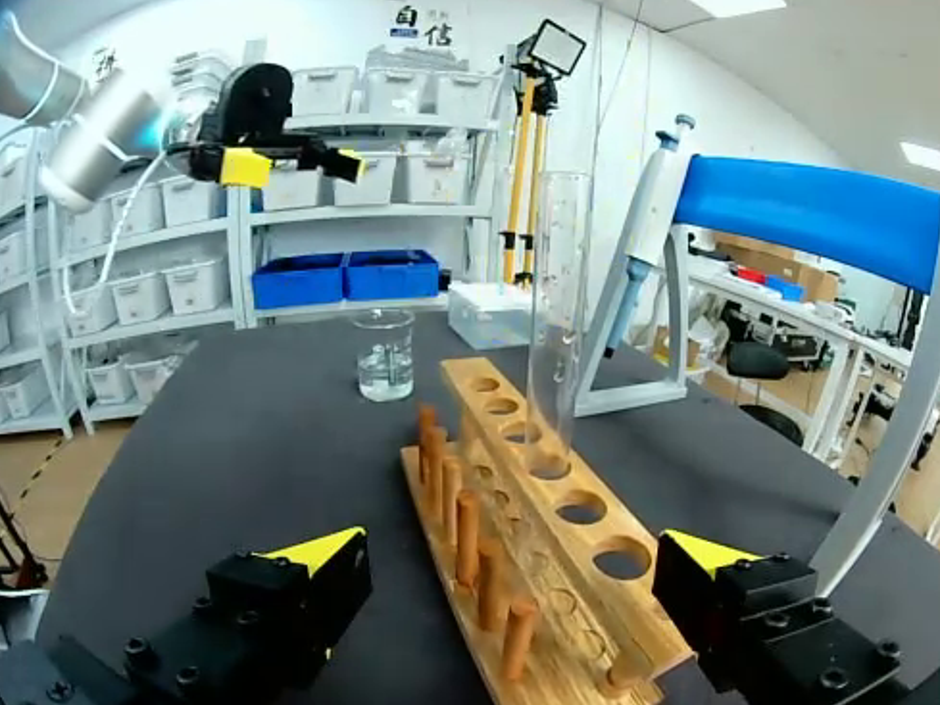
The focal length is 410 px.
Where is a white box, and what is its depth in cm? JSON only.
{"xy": [373, 189], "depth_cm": 145.3}
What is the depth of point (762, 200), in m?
0.23
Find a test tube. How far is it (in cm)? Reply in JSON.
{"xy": [560, 269], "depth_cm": 14.5}
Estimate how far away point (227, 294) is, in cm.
158.6
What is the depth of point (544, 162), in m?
2.23
